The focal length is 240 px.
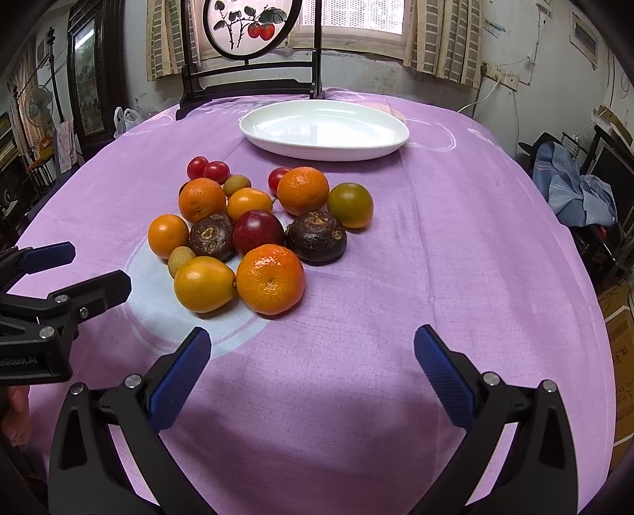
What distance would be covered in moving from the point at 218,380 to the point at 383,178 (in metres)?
0.258

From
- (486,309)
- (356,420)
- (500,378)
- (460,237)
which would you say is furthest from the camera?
(460,237)

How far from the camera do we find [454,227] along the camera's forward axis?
209mm

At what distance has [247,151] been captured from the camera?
306 millimetres

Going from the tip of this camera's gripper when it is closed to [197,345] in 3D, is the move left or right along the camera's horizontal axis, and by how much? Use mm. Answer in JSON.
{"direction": "left", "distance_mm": 52}

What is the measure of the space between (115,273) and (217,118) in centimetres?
43.5

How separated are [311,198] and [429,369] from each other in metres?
0.153

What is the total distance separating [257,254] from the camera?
0.146 metres

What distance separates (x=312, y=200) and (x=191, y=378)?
6.21 inches

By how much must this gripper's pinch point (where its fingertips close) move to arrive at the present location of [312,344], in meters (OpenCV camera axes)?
(-0.002, 0.015, 0.012)

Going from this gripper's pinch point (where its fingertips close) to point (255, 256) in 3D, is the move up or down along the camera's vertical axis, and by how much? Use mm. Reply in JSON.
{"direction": "up", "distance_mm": 38}

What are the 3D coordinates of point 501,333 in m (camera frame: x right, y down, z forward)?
(0.140, 0.055, 0.135)

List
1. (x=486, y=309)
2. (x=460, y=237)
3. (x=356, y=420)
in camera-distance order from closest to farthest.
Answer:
(x=356, y=420)
(x=486, y=309)
(x=460, y=237)

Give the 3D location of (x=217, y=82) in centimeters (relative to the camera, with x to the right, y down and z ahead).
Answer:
(-50.7, -92.2, 95.8)

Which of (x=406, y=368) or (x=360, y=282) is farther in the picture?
(x=360, y=282)

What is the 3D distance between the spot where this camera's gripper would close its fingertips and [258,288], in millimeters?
39

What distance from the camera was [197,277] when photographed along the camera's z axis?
0.134 metres

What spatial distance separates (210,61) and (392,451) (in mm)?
1470

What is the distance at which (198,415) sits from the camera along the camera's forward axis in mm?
107

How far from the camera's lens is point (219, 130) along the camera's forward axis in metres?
0.360

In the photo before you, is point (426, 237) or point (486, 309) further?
point (426, 237)

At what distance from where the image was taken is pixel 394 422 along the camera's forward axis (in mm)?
107

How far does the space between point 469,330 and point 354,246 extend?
0.364ft

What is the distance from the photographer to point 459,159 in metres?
0.304

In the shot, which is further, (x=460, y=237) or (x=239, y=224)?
(x=460, y=237)

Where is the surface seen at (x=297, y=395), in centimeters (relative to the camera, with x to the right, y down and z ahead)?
(-0.9, 7.6, 12.0)

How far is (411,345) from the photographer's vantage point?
0.455 ft
